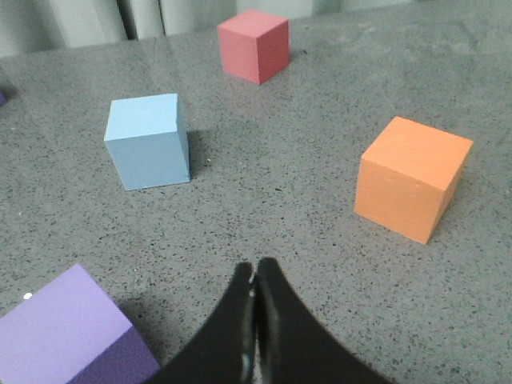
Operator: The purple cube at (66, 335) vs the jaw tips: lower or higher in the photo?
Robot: lower
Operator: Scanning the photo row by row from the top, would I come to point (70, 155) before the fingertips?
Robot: yes
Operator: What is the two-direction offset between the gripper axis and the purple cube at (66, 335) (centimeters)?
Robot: left: 10 centimeters and down: 8 centimeters
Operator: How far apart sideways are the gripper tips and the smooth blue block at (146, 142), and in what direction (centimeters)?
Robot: left: 9 centimeters
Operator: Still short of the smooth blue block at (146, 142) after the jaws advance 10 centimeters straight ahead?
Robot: yes
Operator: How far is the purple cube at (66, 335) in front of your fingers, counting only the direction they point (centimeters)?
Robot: 7 centimeters
